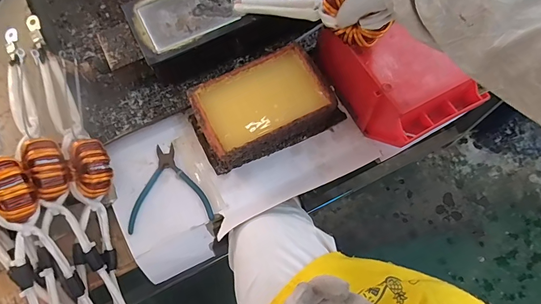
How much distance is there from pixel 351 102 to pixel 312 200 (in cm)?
69.0

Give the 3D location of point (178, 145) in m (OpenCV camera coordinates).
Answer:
(-0.153, -0.012, 0.594)

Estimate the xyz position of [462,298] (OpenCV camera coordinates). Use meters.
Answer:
(0.269, 0.204, 0.498)

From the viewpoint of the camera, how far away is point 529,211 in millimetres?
1365

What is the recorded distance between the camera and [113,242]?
54.9cm

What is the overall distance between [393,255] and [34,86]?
3.964 ft

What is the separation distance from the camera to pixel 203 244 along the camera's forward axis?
0.55 m

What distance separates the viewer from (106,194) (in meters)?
0.56

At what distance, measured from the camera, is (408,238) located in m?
1.33

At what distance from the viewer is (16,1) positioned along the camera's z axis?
2.195 ft

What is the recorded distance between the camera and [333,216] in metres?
1.36

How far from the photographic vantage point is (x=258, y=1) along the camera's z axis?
1.880 feet

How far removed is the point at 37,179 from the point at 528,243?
154.0cm

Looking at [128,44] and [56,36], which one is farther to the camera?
[56,36]

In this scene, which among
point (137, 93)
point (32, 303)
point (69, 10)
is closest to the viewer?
point (32, 303)

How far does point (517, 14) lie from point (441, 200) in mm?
1222

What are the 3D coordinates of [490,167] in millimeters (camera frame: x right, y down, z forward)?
(872, 61, 1418)

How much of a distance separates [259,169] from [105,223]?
25.1 centimetres

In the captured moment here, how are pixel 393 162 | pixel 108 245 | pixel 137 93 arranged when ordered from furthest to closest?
1. pixel 393 162
2. pixel 137 93
3. pixel 108 245

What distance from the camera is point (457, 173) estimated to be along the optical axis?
1.42m

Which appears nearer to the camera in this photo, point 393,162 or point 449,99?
point 449,99

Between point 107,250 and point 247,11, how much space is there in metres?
0.43

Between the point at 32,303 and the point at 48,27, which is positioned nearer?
the point at 32,303
